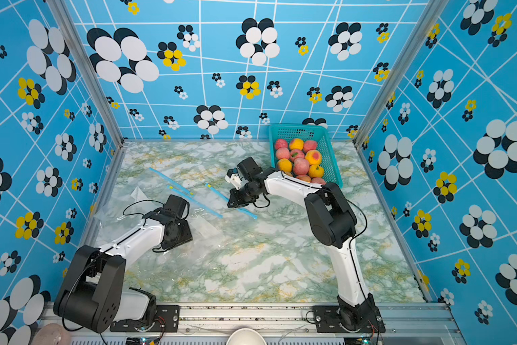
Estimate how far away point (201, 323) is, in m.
0.751
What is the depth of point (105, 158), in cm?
116.6
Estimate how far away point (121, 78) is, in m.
1.014
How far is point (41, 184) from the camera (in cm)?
75.4
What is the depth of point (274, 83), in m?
1.036
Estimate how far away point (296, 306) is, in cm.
78.4
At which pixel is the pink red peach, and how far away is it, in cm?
(301, 165), 104.8 cm
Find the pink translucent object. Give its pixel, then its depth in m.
(50, 339), 0.713 m
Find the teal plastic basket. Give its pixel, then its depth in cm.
(330, 163), 102.2 cm
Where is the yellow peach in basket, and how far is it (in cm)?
(297, 143), 114.2 cm
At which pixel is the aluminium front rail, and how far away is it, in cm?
(205, 329), 73.7 cm
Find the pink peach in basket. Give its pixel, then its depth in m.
(281, 153), 1.106 m
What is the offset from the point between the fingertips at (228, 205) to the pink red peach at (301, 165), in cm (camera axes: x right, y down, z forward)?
30.9, -15.6, 6.2
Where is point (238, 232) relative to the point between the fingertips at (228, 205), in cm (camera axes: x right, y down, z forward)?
3.5, 9.0, -5.7
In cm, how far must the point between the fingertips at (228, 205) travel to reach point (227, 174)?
12.8
